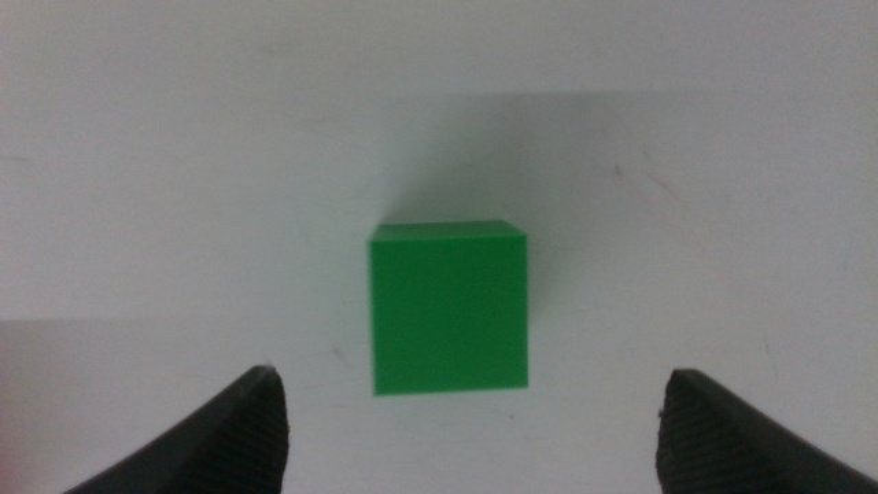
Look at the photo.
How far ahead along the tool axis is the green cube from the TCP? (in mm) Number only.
80

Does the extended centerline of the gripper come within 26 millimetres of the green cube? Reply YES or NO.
YES

